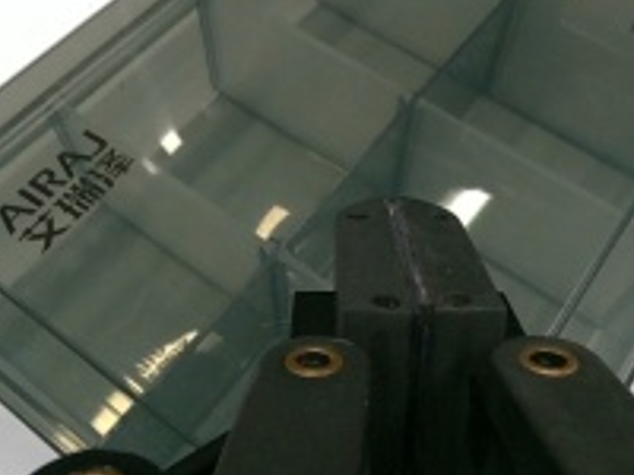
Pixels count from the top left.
Q1. The lid seen at column 147, row 147 is how far from the camera (cm)? No need to be exact. Leave out the unit.
A1. 20

Q2. How far into the scene is the spot at pixel column 42, row 210, counting from the camera (cm)? No need to be exact. Leave out the unit.
A2. 18

Q3. Tell which is farther away: the spot at pixel column 413, row 283 or the spot at pixel column 150, row 42.
A3. spot at pixel column 150, row 42

Q4. I'm wondering how far the spot at pixel column 42, row 210 is from the lid seen at column 147, row 147. Use cm. No need to be exact. Leave out the unit.
A4. 3

Q5. Of the spot at pixel column 391, row 441 and the spot at pixel column 540, row 7, which is a longer way from the camera?
A5. spot at pixel column 540, row 7

Q6. How far does the spot at pixel column 527, row 248 lie from the point of view of this shot (cm)? No need to be exact. Leave out the unit.
A6. 16

Q7. Could you estimate how far the spot at pixel column 331, row 159 is from the camera (cm)? No need to be exact. Leave out the unit.
A7. 19

